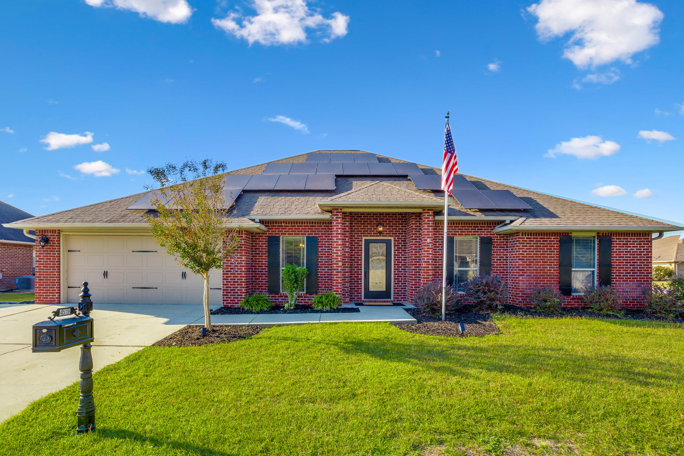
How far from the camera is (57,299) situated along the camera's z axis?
32.1 feet

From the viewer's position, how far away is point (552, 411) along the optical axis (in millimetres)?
3557

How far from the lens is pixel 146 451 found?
2848mm

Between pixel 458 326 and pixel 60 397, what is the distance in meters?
6.85

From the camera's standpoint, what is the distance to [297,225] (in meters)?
9.82

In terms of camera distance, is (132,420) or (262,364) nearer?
(132,420)

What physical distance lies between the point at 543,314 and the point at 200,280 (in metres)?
9.84

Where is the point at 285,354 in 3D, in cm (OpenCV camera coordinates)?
(-94, 209, 523)

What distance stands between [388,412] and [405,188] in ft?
26.8

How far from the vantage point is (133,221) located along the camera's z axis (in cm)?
945

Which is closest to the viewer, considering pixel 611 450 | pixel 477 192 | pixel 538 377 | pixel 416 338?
pixel 611 450

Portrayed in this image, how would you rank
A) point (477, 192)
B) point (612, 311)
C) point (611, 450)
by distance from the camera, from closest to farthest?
point (611, 450) → point (612, 311) → point (477, 192)

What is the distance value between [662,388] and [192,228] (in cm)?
773

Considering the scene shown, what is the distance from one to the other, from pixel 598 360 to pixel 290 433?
16.5ft

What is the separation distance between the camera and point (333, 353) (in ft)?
17.4

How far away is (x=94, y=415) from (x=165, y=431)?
77cm

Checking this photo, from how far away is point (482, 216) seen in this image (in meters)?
9.53

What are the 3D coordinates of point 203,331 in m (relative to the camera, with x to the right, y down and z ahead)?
(-2.81, 2.10, 6.46)

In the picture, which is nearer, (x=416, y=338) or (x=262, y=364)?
(x=262, y=364)

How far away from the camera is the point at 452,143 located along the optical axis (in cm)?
812

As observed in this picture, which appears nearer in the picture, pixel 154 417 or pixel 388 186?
pixel 154 417

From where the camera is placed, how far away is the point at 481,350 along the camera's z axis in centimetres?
555

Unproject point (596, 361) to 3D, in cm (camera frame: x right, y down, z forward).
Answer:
(402, 212, 502)
